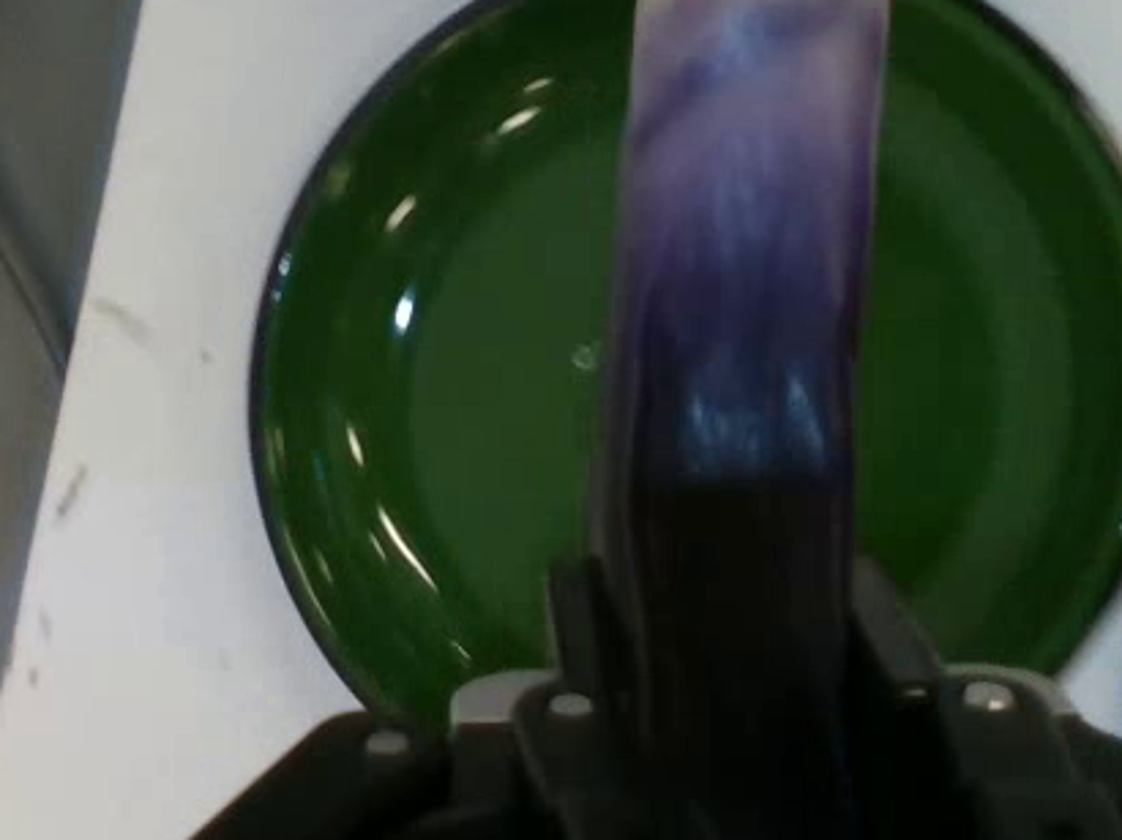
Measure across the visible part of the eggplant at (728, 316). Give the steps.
Actual size ≈ 2.4 cm
Endpoints: (612, 315), (860, 318)
Size in the image = √((860 - 612)² + (318 - 315)²) = 248 px
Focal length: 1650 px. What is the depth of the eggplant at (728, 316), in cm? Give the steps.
Distance from the camera = focal length × actual size / size in the image = 1650 × 2.4 / 248 = 16.0 cm
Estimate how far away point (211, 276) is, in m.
0.484
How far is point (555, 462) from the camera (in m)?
0.433
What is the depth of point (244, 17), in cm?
49.1
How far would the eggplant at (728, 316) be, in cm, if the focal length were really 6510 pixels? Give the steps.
Distance from the camera = focal length × actual size / size in the image = 6510 × 2.4 / 248 = 63.0 cm
